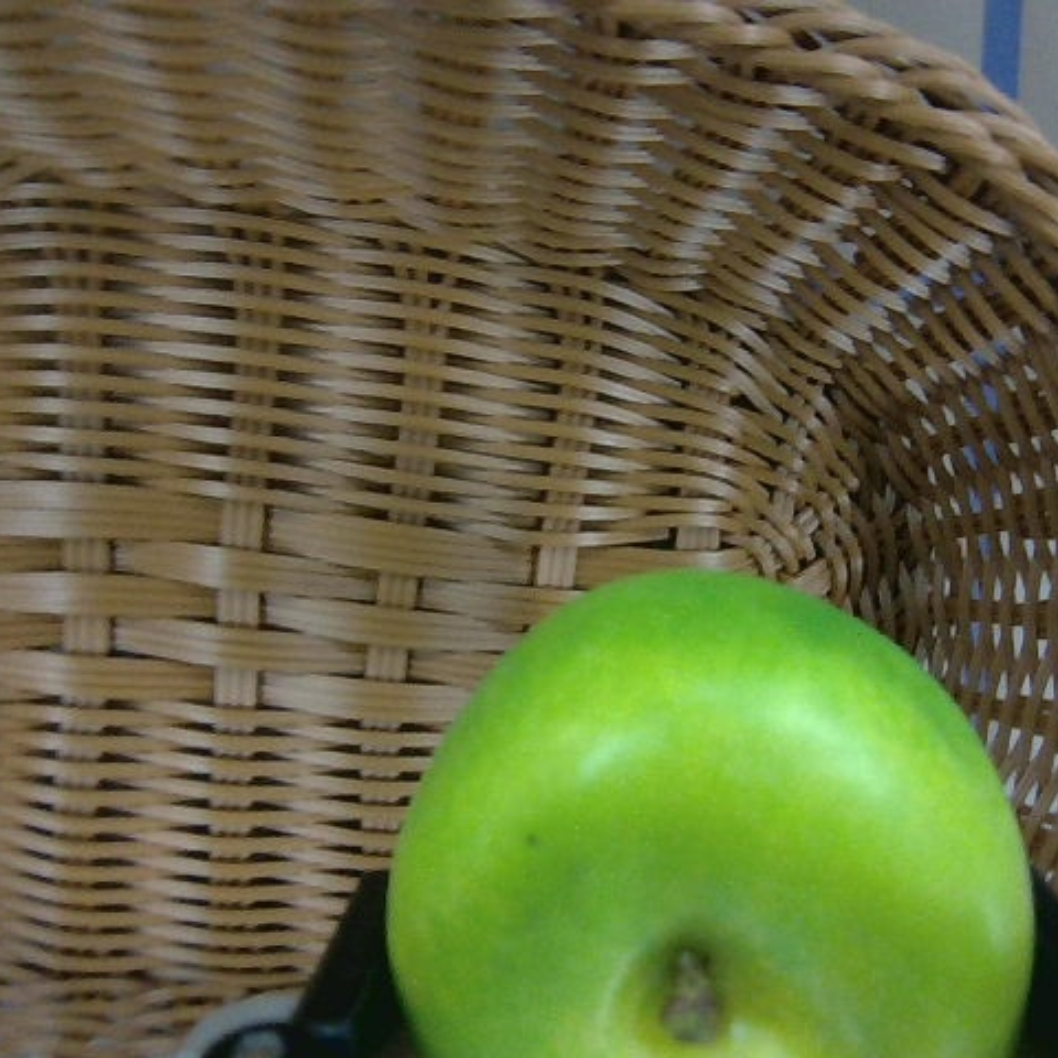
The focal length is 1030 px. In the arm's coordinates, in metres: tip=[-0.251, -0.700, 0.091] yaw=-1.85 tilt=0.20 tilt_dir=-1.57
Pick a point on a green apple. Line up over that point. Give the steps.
Green apple: at (710, 827)
Where the gripper would land: (690, 898)
Gap right in the picture: about -0.007 m
Gap up in the picture: about 0.025 m
Picture right, in the arm's axes = (cos(yaw), sin(yaw)) = (cos(-1.85), sin(-1.85)) = (-0.276, -0.961)
Picture up, in the arm's axes = (-sin(yaw), cos(yaw)) = (0.961, -0.276)
Move = gap right * picture right + gap up * picture up = -0.007 * (-0.276, -0.961) + 0.025 * (0.961, -0.276) = (0.026, 0.000) m
New position = tip + move = (-0.251, -0.700) + (0.026, 0.000) = (-0.225, -0.700) m
Distance to move = sqrt(0.026^2 + 0.000^2) = 0.026 m
Lined up before the move (within 0.02 m)? 0.026 >= 0.02, so no
